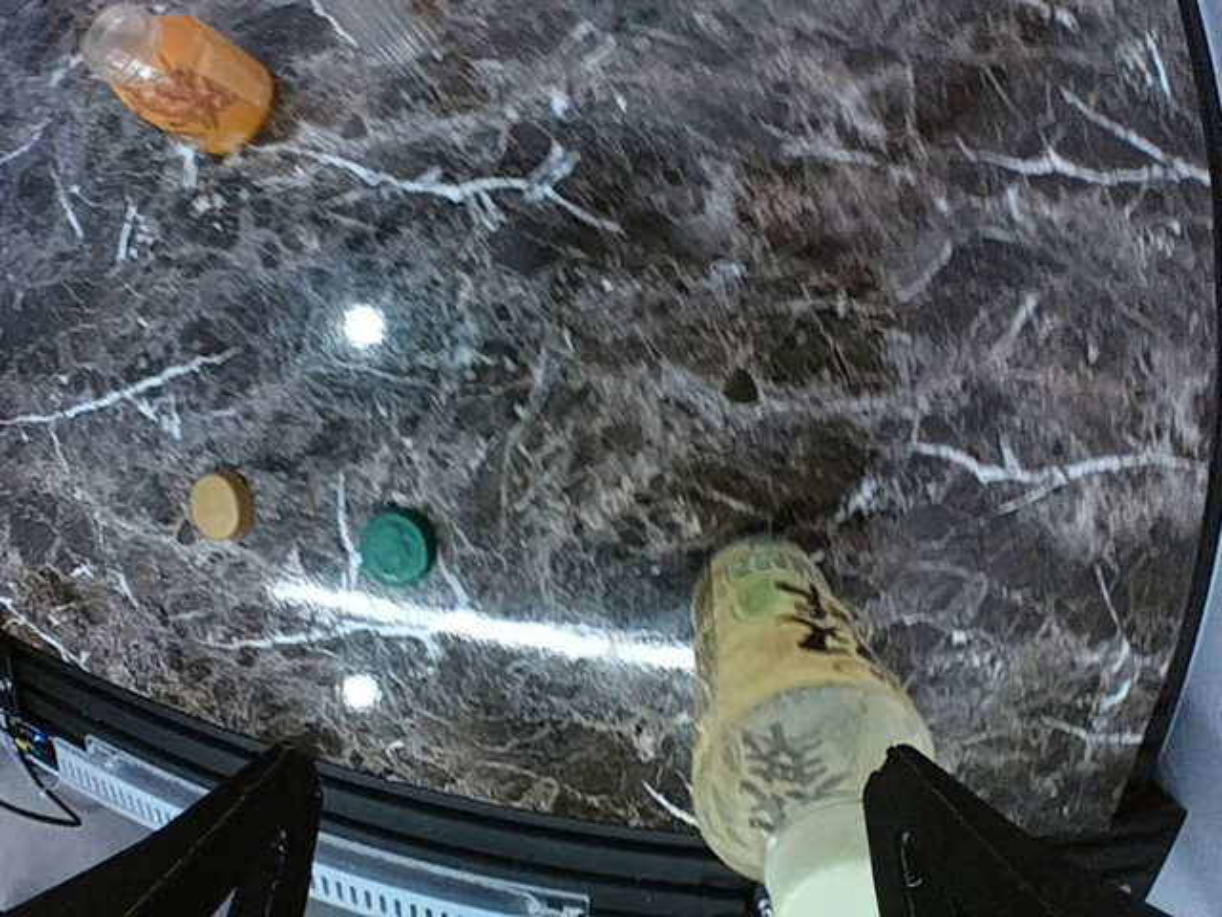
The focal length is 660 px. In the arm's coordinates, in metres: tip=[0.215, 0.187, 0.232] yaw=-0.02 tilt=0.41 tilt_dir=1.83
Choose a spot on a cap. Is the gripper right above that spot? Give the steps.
Cap: pixel (396, 539)
Where the gripper would land: (652, 545)
Error right in the picture ≈ -0.126 m
Error up in the picture ≈ 0.002 m
Picture right, in the arm's axes = (cos(yaw), sin(yaw)) = (cos(-0.02), sin(-0.02)) = (1.000, -0.020)
Picture up, in the arm's axes = (-sin(yaw), cos(yaw)) = (0.020, 1.000)
Move = error right × picture right + error up × picture up = -0.126 × (1.000, -0.020) + 0.002 × (0.020, 1.000) = (-0.126, 0.005) m
Target = tip + move = (0.215, 0.187) + (-0.126, 0.005) = (0.089, 0.192) m
Length of the move = √((-0.126)² + 0.005²) = 0.126 m
Lined up (within 0.02 m)? 0.126 ≥ 0.02, so no
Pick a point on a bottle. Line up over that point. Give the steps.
Bottle: pixel (172, 67)
Where the gripper would land: (652, 545)
Error right in the picture ≈ -0.226 m
Error up in the picture ≈ 0.240 m
Picture right, in the arm's axes = (cos(yaw), sin(yaw)) = (cos(-0.02), sin(-0.02)) = (1.000, -0.020)
Picture up, in the arm's axes = (-sin(yaw), cos(yaw)) = (0.020, 1.000)
Move = error right × picture right + error up × picture up = -0.226 × (1.000, -0.020) + 0.240 × (0.020, 1.000) = (-0.221, 0.245) m
Target = tip + move = (0.215, 0.187) + (-0.221, 0.245) = (-0.006, 0.432) m
Length of the move = √((-0.221)² + 0.245²) = 0.330 m
Lined up before the move (within 0.02 m)? 0.330 ≥ 0.02, so no
